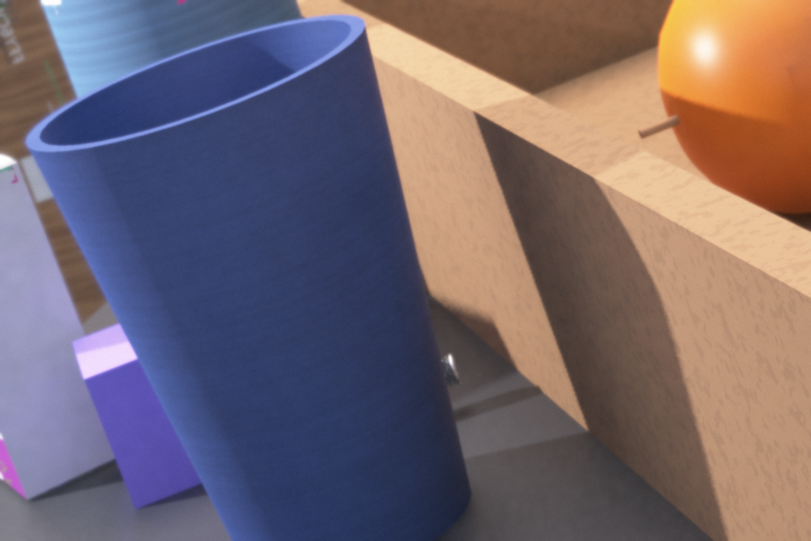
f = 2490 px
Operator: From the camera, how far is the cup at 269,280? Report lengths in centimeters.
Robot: 48.9 cm
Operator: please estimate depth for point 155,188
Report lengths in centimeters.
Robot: 48.2 cm
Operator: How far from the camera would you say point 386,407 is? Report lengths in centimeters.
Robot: 50.7 cm
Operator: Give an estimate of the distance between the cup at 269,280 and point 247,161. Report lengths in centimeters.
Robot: 2.5 cm
